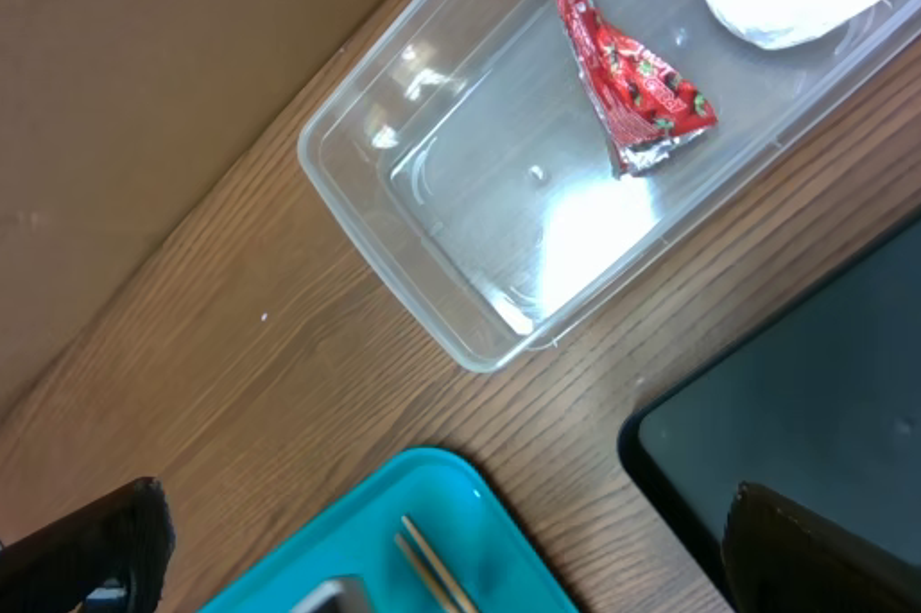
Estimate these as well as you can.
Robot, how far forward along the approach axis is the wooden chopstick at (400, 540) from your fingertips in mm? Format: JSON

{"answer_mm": 250}

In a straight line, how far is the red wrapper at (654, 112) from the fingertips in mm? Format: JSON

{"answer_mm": 330}

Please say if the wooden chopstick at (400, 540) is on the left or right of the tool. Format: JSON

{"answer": "left"}

